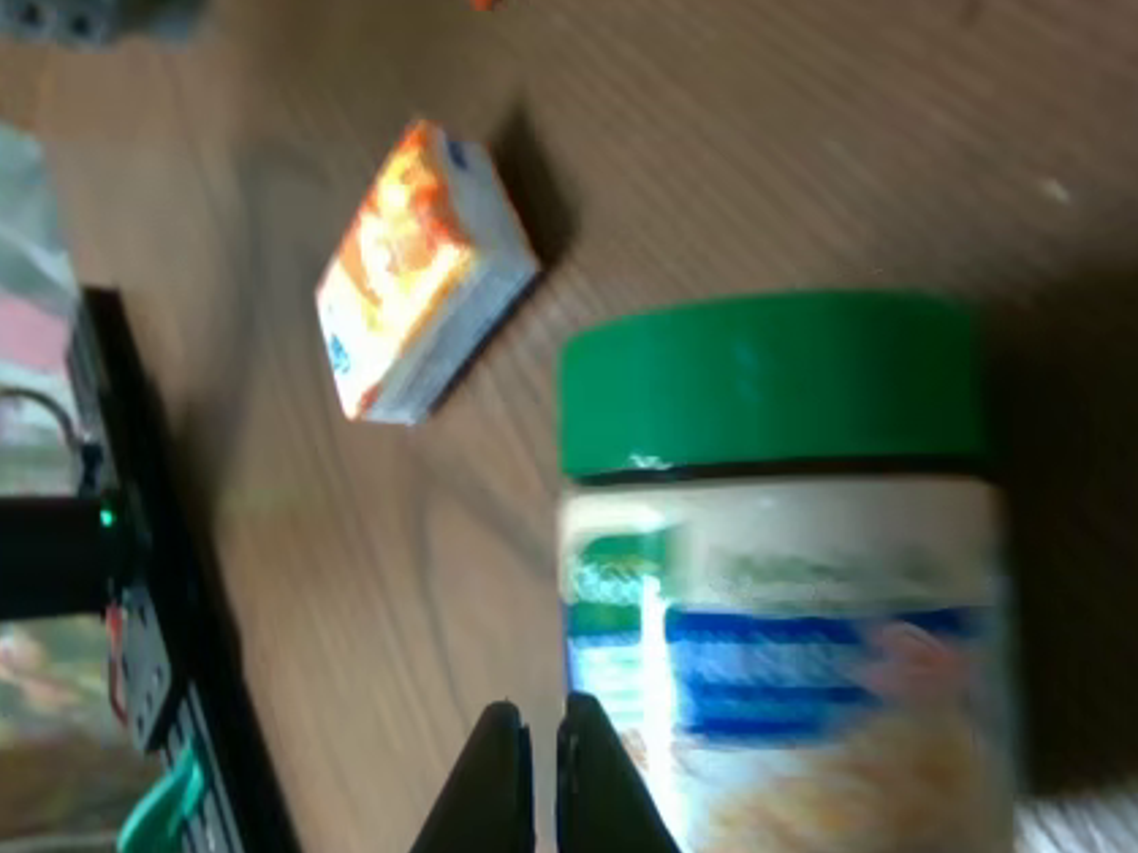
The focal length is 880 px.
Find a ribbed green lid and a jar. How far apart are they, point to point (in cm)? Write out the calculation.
Ribbed green lid: pixel (827, 373), depth ≈ 11.5 cm
Jar: pixel (786, 620), depth ≈ 11.2 cm
Gap across the image ≈ 3.2 cm
Depth gap = 11.5 − 11.2 = 0.3 cm
Straight-line distance = √(gap across the image² + depth gap²) = √(3.2² + 0.3²) = 3.2 cm
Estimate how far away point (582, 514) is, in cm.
13.0
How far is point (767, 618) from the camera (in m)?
0.113
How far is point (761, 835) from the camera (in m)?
0.111
